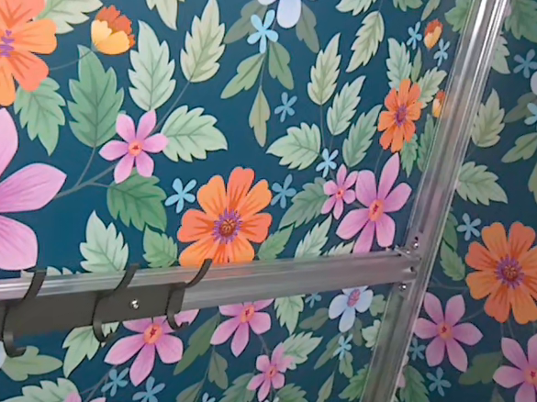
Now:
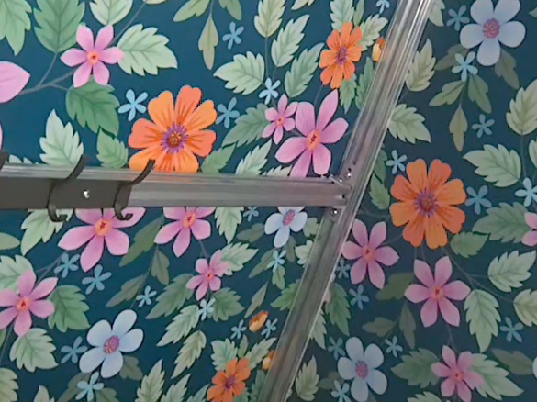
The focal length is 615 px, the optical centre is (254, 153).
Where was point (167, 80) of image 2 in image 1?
[217, 163]
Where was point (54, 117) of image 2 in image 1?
[95, 219]
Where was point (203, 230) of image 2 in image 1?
[262, 324]
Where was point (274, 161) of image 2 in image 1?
[336, 239]
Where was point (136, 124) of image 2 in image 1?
[185, 215]
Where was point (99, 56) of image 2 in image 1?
[142, 146]
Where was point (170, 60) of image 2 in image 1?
[219, 141]
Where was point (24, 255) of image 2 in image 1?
[67, 377]
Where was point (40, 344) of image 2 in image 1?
out of view
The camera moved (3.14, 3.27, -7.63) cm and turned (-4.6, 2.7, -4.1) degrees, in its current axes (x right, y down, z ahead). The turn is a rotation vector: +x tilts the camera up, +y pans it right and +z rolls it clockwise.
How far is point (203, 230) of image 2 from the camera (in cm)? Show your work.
Match in image 1: (262, 324)
Lens distortion: small, but non-square pixels can throw off triangulation
Depth ≈ 80.2 cm
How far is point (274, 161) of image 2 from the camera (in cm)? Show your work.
Match in image 1: (336, 239)
Lens distortion: small, but non-square pixels can throw off triangulation
Depth ≈ 83.4 cm
